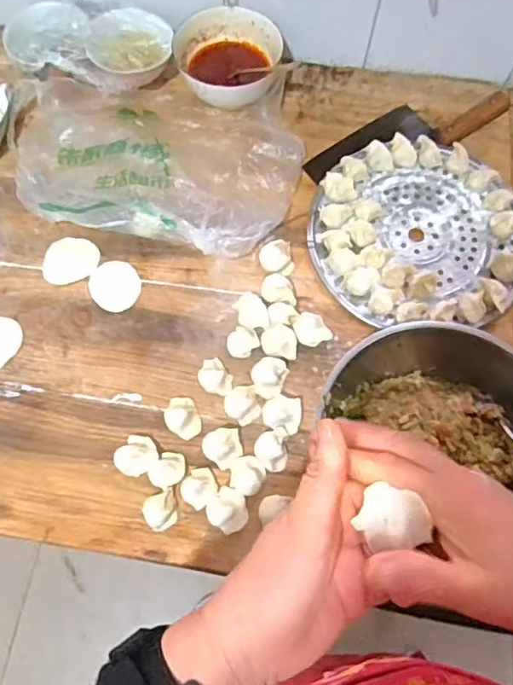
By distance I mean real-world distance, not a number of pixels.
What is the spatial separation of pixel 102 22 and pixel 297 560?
0.767 m

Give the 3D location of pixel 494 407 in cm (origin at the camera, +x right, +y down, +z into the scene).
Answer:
(23.5, 6.4, 56.3)

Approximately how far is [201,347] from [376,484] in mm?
366

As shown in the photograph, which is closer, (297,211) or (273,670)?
(273,670)

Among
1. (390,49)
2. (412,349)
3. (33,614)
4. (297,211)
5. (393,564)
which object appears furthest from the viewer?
(33,614)

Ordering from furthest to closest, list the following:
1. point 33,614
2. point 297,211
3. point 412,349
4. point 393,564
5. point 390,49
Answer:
point 33,614
point 390,49
point 297,211
point 412,349
point 393,564

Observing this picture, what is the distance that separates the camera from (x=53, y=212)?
2.235 ft

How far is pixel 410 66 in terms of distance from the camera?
81.8cm

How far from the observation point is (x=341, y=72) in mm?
814

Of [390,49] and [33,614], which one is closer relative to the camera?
[390,49]

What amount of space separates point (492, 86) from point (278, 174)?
34.6cm

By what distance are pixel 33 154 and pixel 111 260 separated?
186 millimetres

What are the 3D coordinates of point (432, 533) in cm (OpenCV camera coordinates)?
(9.3, 10.1, 30.3)

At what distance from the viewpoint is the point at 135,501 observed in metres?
0.579

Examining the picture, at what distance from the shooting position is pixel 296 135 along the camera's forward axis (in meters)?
0.744

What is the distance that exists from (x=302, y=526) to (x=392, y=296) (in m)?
0.439

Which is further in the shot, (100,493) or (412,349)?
(412,349)

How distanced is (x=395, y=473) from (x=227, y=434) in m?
0.296

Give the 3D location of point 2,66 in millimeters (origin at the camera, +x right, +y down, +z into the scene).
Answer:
(-374, -405, 821)

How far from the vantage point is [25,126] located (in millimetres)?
767

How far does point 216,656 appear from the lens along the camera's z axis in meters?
0.260

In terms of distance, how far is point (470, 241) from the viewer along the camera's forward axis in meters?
0.698

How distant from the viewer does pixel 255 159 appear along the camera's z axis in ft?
2.359
